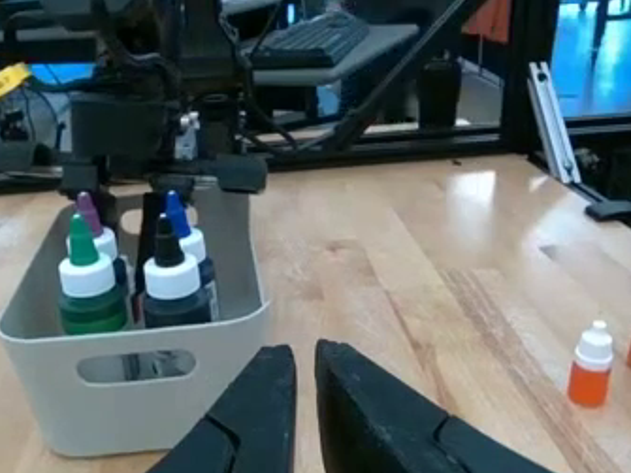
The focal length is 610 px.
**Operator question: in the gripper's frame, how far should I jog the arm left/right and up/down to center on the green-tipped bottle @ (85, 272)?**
8.6 centimeters left, then 5.5 centimeters down

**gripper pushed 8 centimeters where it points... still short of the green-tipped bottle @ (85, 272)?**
Yes

